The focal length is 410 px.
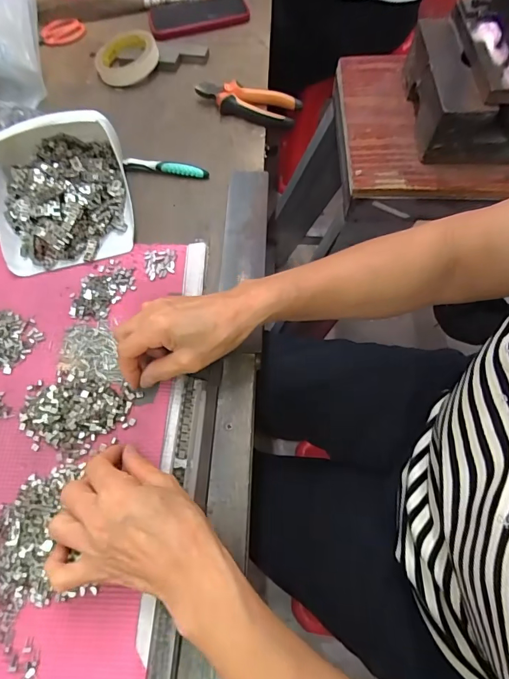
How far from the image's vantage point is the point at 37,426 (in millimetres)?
366

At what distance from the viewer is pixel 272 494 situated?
585mm

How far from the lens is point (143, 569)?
0.914 feet

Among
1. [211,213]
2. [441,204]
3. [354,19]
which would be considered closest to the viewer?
[211,213]

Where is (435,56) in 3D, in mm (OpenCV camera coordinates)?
(241, -390, 567)

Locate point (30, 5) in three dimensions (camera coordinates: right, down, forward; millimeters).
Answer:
(-330, -492, 538)

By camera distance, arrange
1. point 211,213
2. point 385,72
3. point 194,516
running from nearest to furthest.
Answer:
point 194,516, point 211,213, point 385,72

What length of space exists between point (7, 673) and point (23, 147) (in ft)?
1.71

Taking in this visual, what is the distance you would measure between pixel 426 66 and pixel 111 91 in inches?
17.94

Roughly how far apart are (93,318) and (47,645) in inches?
10.73

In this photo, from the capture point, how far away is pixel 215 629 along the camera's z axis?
0.861 feet

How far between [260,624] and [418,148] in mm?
585

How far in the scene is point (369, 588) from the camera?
52.6 cm

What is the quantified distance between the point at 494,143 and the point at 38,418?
0.62 metres

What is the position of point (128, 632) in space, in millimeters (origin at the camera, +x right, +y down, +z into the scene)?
(-97, 217, 316)

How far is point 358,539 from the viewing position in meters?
0.55

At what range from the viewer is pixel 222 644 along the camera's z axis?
261 millimetres

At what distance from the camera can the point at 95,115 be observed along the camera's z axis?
17.38 inches

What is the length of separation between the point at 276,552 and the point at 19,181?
0.56 m

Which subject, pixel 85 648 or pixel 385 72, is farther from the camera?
pixel 385 72

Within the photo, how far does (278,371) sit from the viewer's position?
0.54m

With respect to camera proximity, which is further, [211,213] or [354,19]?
[354,19]

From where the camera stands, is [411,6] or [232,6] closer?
[232,6]
